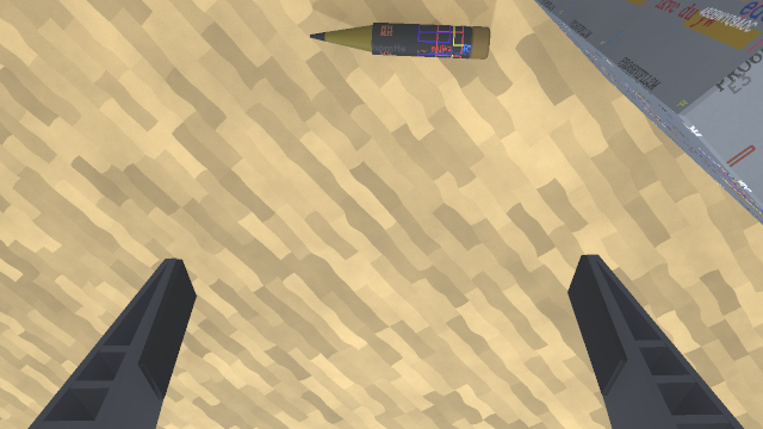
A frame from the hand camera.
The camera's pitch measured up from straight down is 30°.
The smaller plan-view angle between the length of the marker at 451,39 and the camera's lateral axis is 1°.
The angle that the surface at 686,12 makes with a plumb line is 0°.
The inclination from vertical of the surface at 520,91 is 90°.
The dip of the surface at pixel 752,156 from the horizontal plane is 0°.
